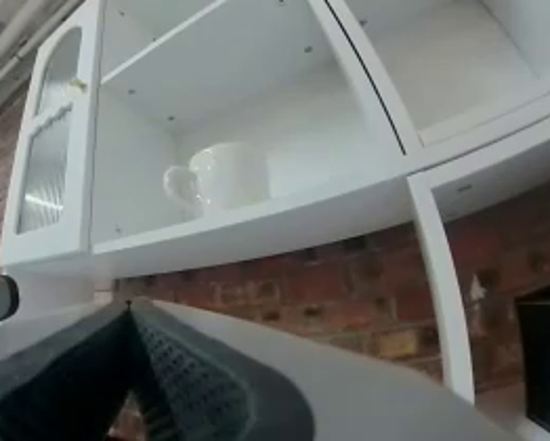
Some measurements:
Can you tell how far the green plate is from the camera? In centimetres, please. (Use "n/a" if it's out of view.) n/a
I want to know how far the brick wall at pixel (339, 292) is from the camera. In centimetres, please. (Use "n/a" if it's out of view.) 59.3 cm
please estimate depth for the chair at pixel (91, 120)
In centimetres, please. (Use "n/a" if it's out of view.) n/a
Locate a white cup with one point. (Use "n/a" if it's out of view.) (227, 171)
